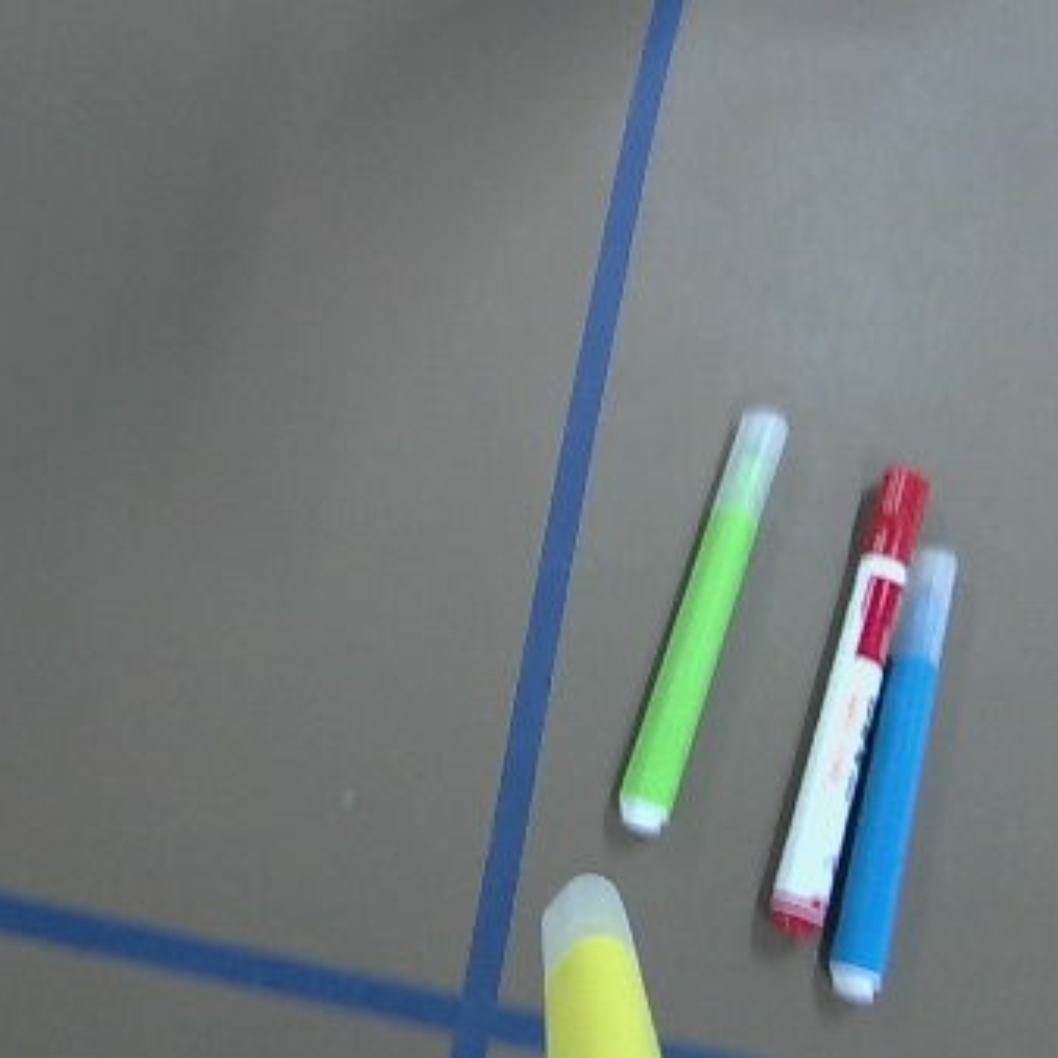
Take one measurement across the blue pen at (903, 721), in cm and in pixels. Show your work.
Actual span: about 14.1 cm
Edges: (851, 1000), (936, 548)
Span in pixels = sqrt((936 - 851)^2 + (1000 - 548)^2) = 460 px
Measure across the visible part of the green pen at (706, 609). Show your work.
Actual span: about 14.2 cm
Edges: (636, 830), (770, 410)
Span in pixels = sqrt((770 - 636)^2 + (830 - 410)^2) = 441 px
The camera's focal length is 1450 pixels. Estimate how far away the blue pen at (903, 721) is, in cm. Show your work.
Depth = focal length * actual span / span in pixels = 1450 * 14.1 / 460 = 44.4 cm
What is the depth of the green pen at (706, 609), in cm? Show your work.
Depth = focal length * actual span / span in pixels = 1450 * 14.2 / 441 = 46.7 cm
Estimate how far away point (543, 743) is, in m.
0.436
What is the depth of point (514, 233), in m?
0.479
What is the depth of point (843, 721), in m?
0.440
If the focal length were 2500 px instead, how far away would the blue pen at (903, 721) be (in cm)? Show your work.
Depth = focal length * actual span / span in pixels = 2500 * 14.1 / 460 = 76.6 cm
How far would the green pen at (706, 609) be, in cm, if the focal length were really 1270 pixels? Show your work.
Depth = focal length * actual span / span in pixels = 1270 * 14.2 / 441 = 40.9 cm
